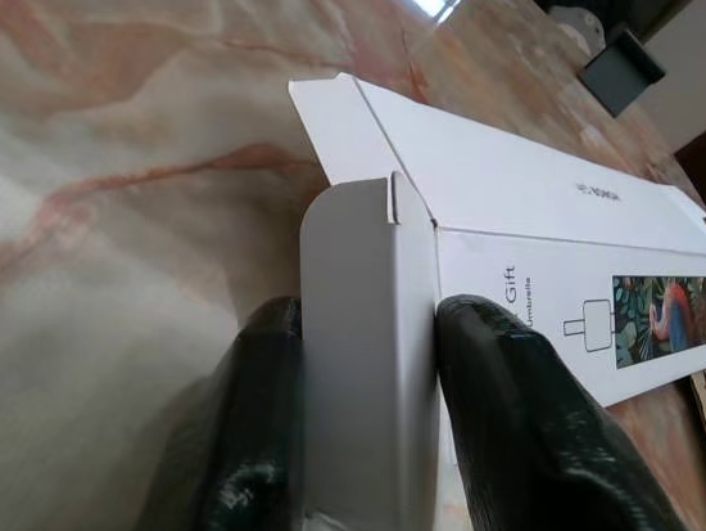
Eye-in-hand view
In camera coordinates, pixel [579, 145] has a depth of 40.5 centimetres.
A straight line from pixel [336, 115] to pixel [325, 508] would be 10.2 centimetres long.
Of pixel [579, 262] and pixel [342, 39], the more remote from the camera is pixel [342, 39].
